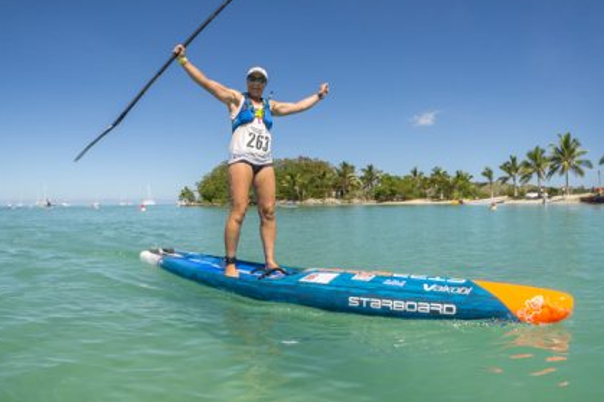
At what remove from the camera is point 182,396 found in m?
3.23

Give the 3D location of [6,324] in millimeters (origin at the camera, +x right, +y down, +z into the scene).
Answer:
(-3286, 1381, 5161)

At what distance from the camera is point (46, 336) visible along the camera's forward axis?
4.74 meters

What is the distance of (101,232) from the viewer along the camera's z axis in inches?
823

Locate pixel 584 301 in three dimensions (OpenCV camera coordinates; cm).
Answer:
(370, 133, 602)

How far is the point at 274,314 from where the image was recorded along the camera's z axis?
5.72 m

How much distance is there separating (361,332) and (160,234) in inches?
678

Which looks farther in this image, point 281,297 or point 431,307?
point 281,297

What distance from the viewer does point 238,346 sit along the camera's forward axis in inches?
174

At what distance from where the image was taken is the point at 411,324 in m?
5.13

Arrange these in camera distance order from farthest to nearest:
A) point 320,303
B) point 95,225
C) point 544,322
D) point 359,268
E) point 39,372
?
point 95,225
point 359,268
point 320,303
point 544,322
point 39,372

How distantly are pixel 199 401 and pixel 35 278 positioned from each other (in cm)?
671

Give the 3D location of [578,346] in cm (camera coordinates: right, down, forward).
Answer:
(250, 132, 416)

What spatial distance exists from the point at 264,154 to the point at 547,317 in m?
3.95

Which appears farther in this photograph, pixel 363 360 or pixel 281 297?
pixel 281 297

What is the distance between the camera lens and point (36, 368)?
3812 millimetres

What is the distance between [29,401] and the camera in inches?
126

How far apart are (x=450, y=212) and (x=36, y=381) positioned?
4856 cm

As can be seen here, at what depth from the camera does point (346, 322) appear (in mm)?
5370

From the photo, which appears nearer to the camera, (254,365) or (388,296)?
(254,365)

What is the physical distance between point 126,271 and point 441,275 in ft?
20.0

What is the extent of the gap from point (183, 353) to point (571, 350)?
3447mm

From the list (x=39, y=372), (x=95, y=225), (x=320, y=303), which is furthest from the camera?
(x=95, y=225)
